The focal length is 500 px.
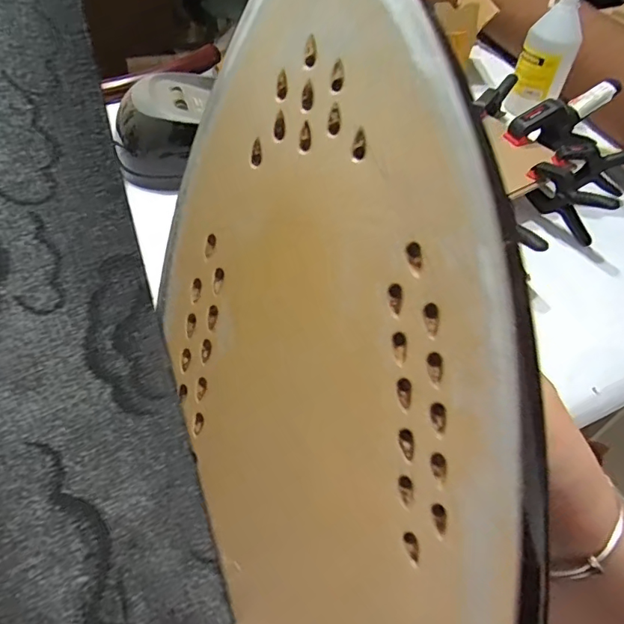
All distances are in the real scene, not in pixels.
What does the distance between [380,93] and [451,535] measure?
0.094m

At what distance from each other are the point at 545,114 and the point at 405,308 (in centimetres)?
68.6

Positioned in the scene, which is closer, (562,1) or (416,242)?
(416,242)

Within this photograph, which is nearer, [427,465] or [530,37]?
[427,465]

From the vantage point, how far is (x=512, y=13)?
85.7 cm

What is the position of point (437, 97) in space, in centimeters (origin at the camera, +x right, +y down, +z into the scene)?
(2.5, -4.3, 9.7)

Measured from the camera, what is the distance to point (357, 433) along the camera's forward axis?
114mm

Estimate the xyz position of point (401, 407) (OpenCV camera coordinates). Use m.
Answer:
(0.019, 0.021, 0.107)

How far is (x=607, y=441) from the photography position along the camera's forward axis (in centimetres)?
117.7

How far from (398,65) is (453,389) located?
68mm

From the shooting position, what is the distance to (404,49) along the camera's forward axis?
3.94 inches

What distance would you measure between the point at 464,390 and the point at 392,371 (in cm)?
1.6

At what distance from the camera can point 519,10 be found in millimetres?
840

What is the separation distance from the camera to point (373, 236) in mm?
106

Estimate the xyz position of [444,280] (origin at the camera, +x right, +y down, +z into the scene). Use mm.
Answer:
(27, -6, 100)

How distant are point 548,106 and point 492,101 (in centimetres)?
7.8

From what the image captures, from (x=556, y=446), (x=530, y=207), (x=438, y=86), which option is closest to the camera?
(x=438, y=86)

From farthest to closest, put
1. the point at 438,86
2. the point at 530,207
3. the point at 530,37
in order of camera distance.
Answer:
the point at 530,37, the point at 530,207, the point at 438,86

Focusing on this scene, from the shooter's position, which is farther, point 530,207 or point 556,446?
point 530,207

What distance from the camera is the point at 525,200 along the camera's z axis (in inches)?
24.86

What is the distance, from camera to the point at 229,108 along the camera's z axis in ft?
0.414

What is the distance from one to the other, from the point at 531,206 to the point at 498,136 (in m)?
0.121

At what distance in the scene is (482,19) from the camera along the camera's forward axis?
0.775m
